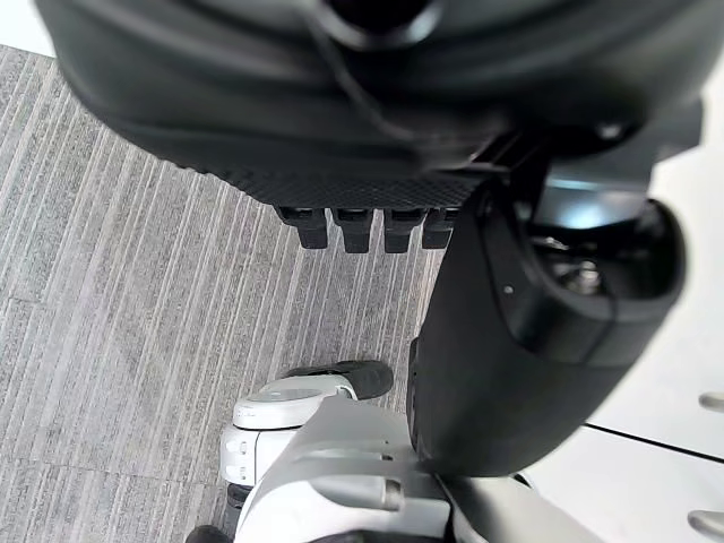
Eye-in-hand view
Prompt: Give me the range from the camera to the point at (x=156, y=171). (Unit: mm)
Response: About 587 mm.

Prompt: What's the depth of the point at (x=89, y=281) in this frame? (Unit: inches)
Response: About 21.4 in.

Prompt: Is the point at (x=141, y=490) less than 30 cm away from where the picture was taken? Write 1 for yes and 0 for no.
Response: 0

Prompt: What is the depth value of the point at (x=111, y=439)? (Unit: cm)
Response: About 52.6 cm.

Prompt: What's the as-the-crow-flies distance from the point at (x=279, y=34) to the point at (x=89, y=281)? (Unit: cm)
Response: About 68.0 cm.

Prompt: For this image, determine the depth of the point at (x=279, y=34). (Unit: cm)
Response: About 3.8 cm.

